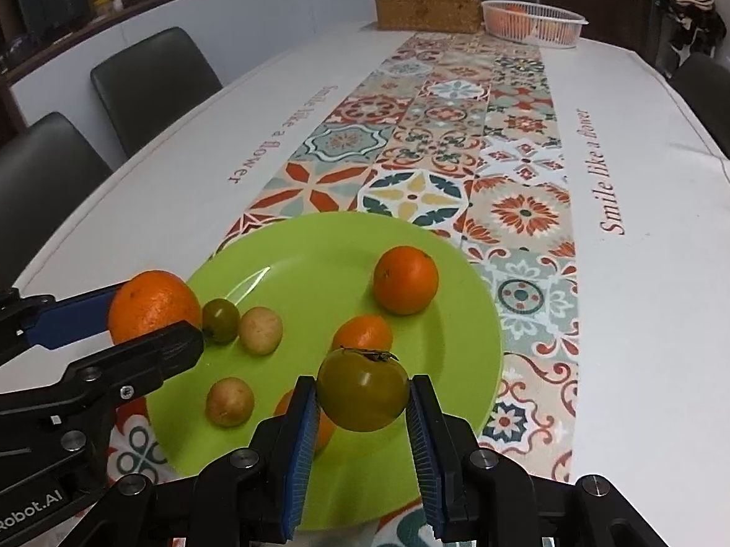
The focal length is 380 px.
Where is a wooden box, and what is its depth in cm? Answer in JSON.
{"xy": [455, 12], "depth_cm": 72.0}
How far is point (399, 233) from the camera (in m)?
0.269
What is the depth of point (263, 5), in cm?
125.5
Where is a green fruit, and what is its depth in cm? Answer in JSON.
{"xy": [221, 317], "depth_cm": 23.0}
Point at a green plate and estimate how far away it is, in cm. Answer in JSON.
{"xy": [307, 267], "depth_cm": 27.5}
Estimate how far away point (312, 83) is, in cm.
57.2
